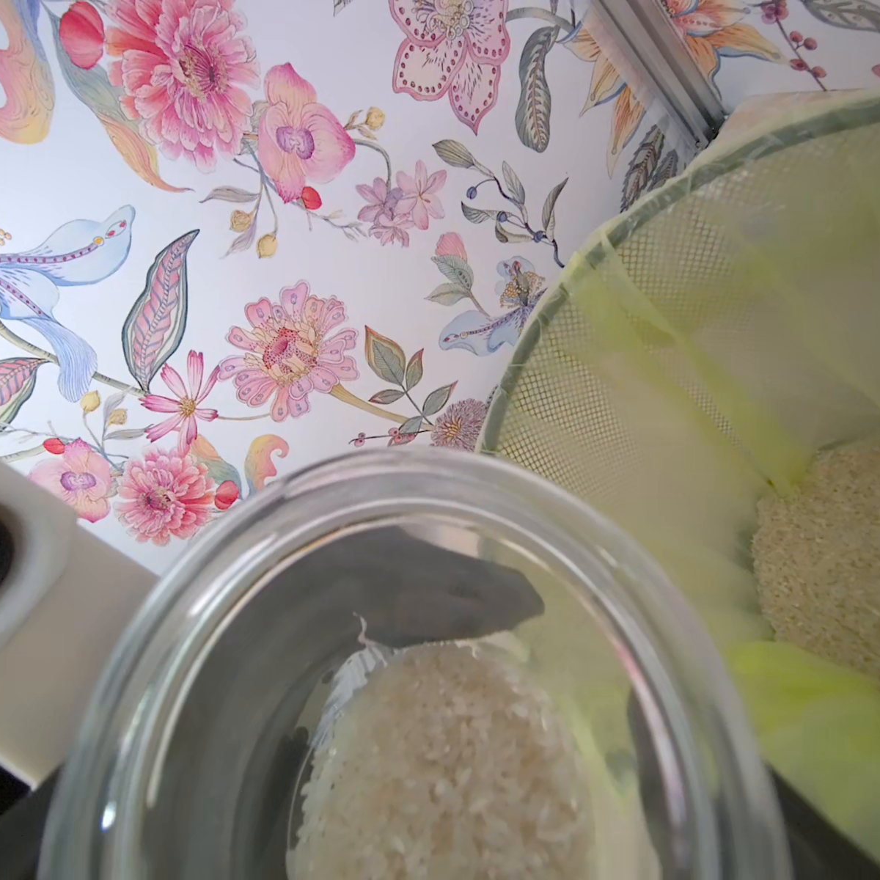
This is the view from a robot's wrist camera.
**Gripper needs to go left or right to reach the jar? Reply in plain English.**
Relative to the end effector, the jar falls on the left.

